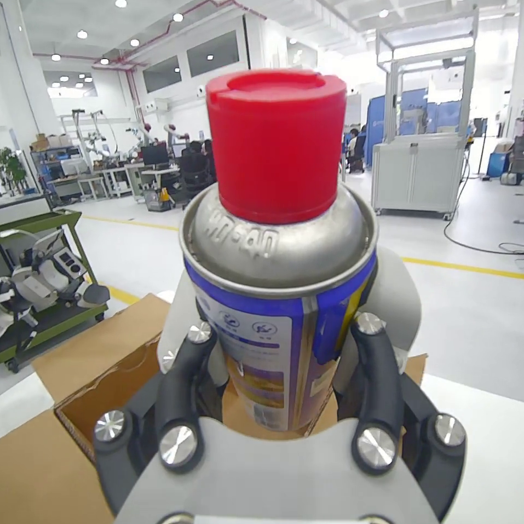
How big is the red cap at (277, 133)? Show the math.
Physical span ≈ 4.0 cm
Edge pixels: (275, 69), (280, 224)
Span in the image = √((280 - 275)² + (224 - 69)²) = 155 px
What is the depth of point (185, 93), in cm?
585.3
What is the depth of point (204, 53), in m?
5.613
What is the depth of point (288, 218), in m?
0.070
